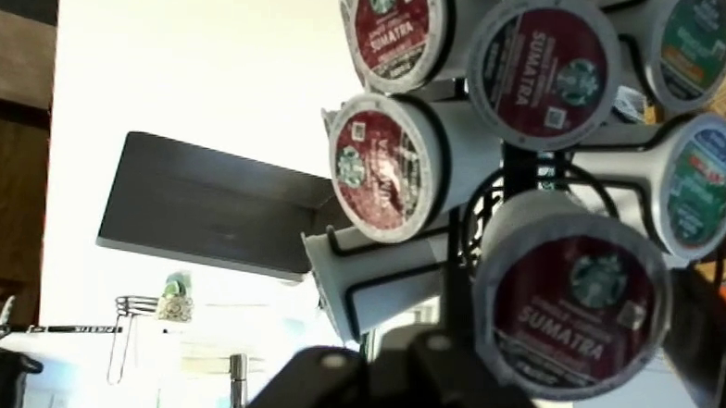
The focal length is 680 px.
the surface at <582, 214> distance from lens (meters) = 0.151
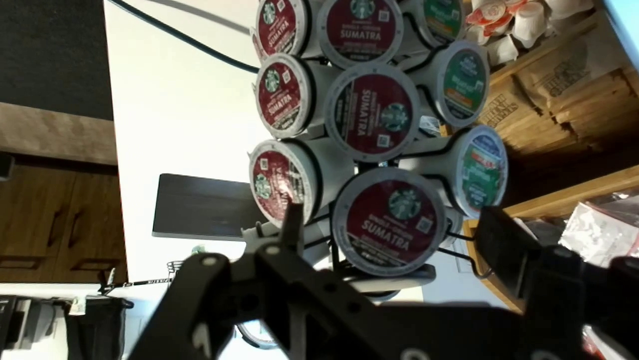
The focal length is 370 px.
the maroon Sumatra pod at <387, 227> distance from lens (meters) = 0.160
